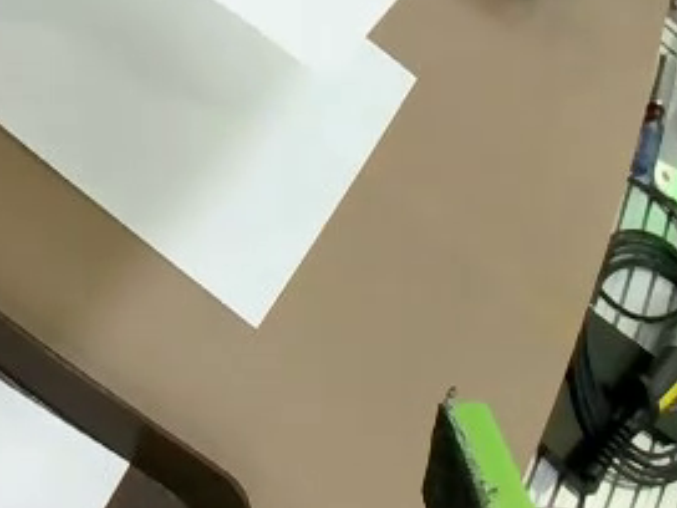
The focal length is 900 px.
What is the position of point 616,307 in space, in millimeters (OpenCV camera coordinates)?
(260, 53, 813)

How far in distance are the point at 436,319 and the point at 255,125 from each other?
0.161m

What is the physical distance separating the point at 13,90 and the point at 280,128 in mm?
160

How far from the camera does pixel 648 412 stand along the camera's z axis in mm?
744

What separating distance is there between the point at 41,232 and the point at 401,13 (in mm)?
297

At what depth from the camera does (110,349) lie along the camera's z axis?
0.453 meters

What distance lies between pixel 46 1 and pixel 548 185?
0.359m

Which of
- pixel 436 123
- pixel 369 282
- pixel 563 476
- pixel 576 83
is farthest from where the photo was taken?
pixel 563 476

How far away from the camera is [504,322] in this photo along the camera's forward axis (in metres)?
0.572

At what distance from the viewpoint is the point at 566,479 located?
2.415 ft

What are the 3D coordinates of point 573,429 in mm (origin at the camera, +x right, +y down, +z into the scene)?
(204, 151, 747)

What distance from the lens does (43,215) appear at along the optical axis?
455 millimetres

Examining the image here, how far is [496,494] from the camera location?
0.122 m

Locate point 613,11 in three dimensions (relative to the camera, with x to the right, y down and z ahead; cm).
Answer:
(23.7, -19.5, 71.4)

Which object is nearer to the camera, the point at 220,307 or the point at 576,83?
the point at 220,307

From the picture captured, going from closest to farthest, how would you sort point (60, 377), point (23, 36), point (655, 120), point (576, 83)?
point (60, 377) < point (23, 36) < point (576, 83) < point (655, 120)

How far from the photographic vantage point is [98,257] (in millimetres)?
463

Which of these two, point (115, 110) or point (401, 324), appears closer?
point (115, 110)

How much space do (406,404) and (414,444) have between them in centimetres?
2.4

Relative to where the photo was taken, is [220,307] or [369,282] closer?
[220,307]

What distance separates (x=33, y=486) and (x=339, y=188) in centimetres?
25.0

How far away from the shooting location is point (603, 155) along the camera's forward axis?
65.6 centimetres

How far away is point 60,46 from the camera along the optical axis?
1.586 feet
